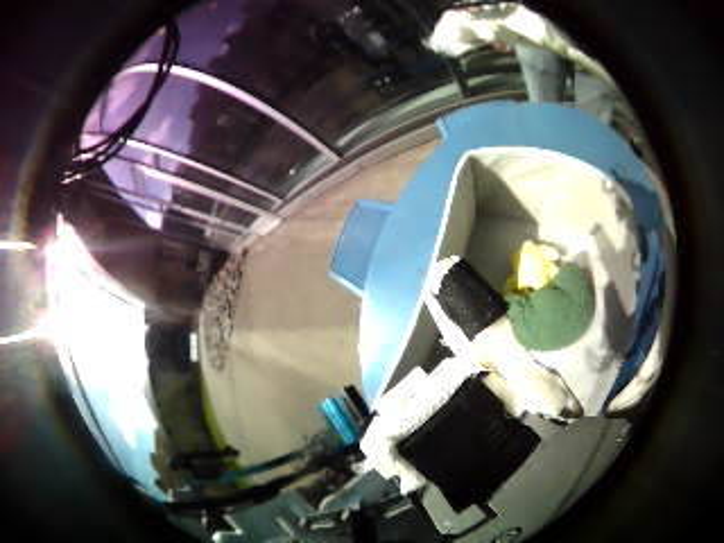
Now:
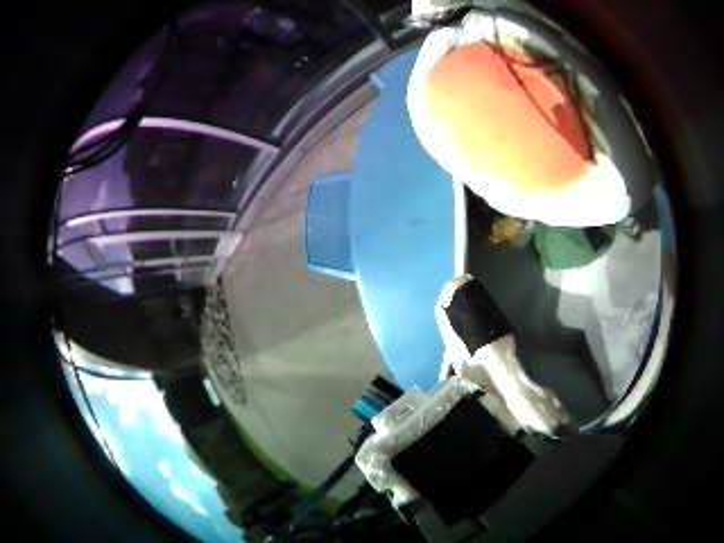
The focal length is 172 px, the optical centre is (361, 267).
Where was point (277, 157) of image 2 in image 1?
[335, 164]
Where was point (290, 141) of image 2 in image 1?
[351, 154]
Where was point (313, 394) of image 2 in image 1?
[287, 387]
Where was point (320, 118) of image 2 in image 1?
[383, 143]
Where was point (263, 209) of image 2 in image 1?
[308, 205]
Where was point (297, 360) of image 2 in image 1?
[286, 351]
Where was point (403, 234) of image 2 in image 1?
[408, 277]
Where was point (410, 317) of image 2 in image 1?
[391, 343]
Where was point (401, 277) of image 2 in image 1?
[395, 309]
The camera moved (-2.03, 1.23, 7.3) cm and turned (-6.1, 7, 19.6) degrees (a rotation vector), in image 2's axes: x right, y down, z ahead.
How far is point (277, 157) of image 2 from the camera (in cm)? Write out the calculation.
Same point in image 1: (335, 164)
Lens distortion: too large to triangulate
Estimated depth ≈ 131.1 cm
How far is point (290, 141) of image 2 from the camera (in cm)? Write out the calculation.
Same point in image 1: (351, 154)
Lens distortion: too large to triangulate
Estimated depth ≈ 120.1 cm
